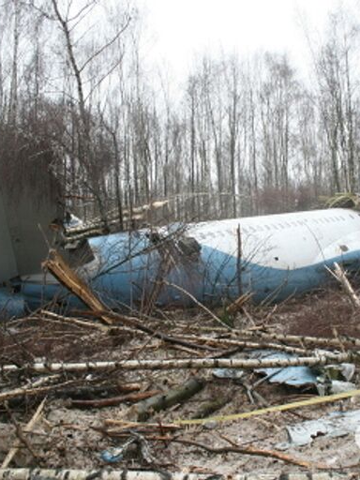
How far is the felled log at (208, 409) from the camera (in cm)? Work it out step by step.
Opposite edges: (192, 418), (228, 397)
True size ~ 40.6 cm
Apparent size = sqrt((228 - 192)**2 + (418 - 397)**2) = 42 px
Focal length ~ 540 px
Depth = focal length * true size / apparent size = 540 * 40.6 / 42 = 522.0 cm
